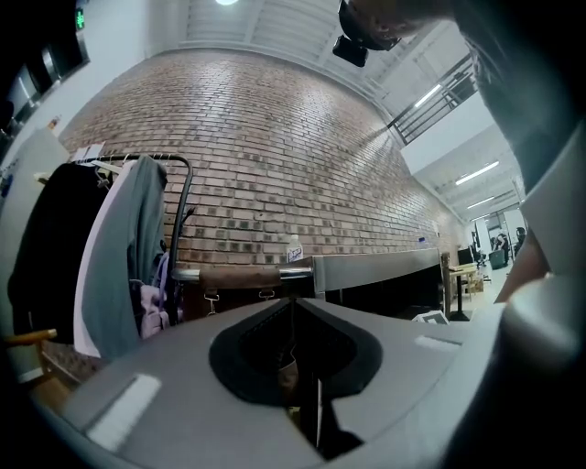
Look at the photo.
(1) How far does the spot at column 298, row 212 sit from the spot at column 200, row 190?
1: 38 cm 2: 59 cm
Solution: 2
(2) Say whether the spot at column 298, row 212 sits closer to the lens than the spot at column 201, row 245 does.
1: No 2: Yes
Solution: 1
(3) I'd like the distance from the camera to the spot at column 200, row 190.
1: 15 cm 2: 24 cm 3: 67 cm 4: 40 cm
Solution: 3
